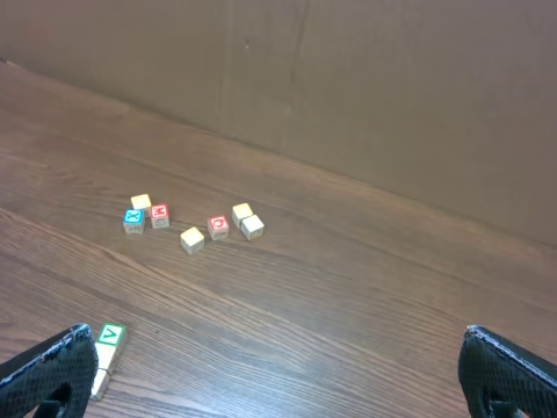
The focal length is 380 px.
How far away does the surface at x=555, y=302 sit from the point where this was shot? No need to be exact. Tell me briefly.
Depth: 69cm.
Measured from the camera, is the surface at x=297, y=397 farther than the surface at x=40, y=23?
No.
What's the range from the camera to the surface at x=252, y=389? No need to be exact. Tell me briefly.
The camera is 53cm from the surface at x=252, y=389.
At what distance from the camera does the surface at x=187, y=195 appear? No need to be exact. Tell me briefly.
I'd estimate 74cm.
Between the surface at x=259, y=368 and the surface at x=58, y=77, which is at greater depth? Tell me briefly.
It's the surface at x=58, y=77.
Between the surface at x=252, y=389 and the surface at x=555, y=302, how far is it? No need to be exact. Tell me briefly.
Around 57cm, point to point.
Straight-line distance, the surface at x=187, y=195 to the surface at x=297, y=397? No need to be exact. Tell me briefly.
~42cm
